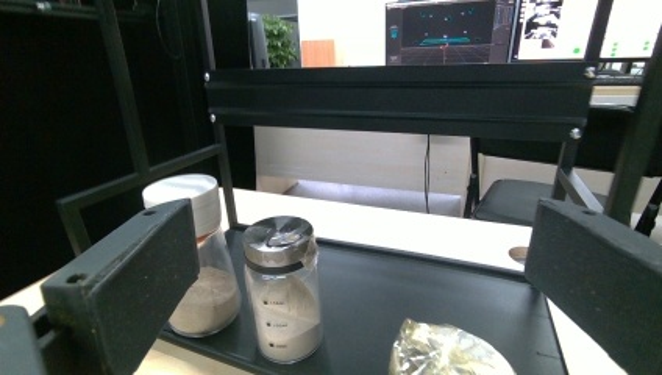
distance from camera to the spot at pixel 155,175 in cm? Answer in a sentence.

The camera is separated from the spot at pixel 155,175 by 37.0cm.

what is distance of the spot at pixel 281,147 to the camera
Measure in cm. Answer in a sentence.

The depth of the spot at pixel 281,147 is 202.8cm.

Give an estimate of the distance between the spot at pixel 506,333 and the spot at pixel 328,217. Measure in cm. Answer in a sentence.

The distance from the spot at pixel 506,333 to the spot at pixel 328,217 is 33.1cm.

